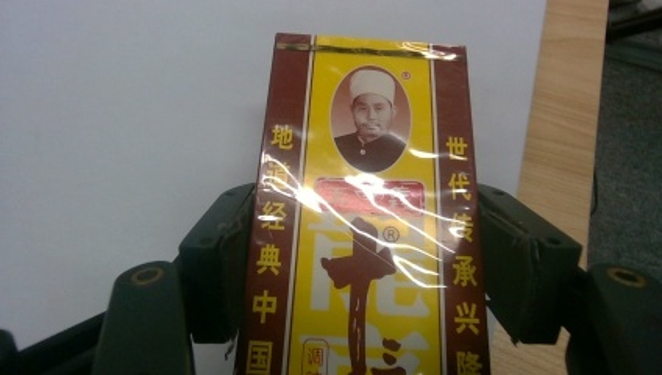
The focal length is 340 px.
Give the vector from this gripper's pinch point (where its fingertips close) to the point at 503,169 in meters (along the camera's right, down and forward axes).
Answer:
(0.069, -0.014, 0.039)

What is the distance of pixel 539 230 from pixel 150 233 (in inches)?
5.25

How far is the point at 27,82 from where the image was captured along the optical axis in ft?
0.515

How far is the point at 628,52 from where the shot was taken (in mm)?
1003

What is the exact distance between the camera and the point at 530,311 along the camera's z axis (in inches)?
2.62

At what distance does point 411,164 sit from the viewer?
8.7cm

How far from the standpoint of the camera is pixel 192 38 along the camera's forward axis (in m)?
0.168

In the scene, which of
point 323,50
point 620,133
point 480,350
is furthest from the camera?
point 620,133

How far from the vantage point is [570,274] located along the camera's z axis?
2.56 inches

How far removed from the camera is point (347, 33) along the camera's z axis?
17.2cm

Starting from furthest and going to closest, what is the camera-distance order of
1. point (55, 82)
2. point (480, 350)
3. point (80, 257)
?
point (55, 82)
point (80, 257)
point (480, 350)

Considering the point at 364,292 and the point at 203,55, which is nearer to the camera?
the point at 364,292

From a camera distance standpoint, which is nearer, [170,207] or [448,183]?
[448,183]

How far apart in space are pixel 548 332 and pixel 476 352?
1.6 centimetres

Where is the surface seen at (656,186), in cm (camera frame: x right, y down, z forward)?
(83.6, -0.1, 86.5)

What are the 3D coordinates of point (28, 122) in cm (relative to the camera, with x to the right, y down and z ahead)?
(-13.4, -2.9, 15.0)

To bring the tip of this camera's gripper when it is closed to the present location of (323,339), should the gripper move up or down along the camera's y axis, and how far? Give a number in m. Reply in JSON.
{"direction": "down", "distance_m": 0.028}

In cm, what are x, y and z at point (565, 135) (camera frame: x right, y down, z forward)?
(11.4, -2.5, 16.4)

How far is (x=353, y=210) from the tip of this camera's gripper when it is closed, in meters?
0.029

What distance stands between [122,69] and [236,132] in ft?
0.215

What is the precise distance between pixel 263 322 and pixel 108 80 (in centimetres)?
14.6

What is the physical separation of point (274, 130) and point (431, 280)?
54 millimetres

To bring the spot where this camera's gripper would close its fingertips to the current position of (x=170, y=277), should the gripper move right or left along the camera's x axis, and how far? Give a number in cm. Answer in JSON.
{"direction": "left", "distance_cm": 3.8}

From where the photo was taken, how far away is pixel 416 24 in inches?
6.92

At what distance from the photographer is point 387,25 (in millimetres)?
175

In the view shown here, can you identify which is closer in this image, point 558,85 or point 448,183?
point 448,183

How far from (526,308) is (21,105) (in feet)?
0.681
